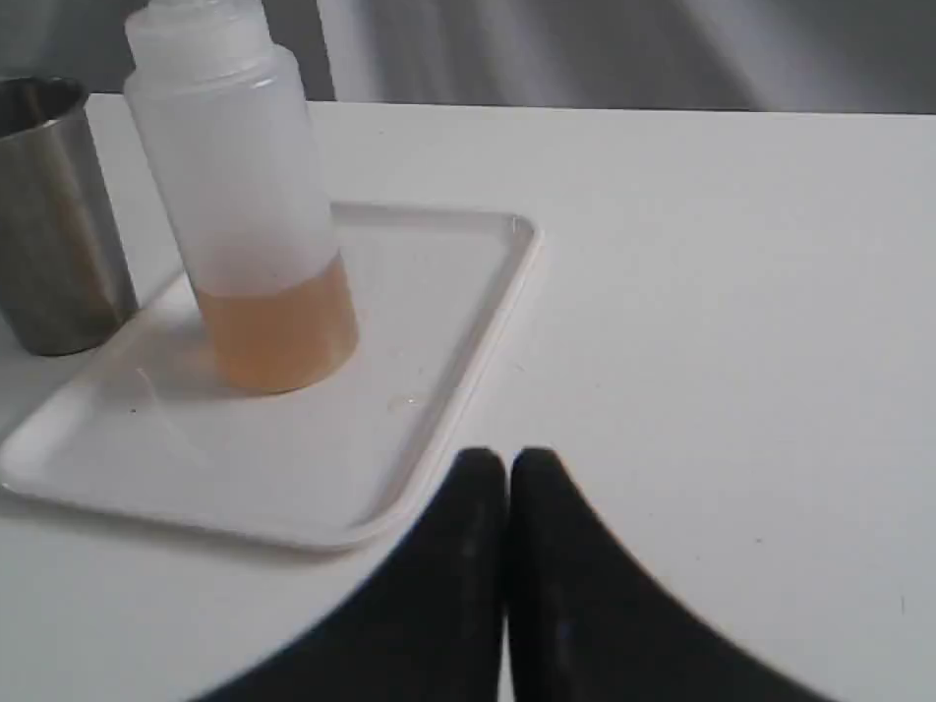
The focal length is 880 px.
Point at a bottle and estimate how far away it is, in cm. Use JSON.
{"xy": [215, 95], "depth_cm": 33.7}
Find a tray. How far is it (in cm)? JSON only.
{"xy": [294, 469], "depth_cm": 37.3}
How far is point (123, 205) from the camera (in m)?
0.587
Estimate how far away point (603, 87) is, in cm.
109.0
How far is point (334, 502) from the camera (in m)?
0.356
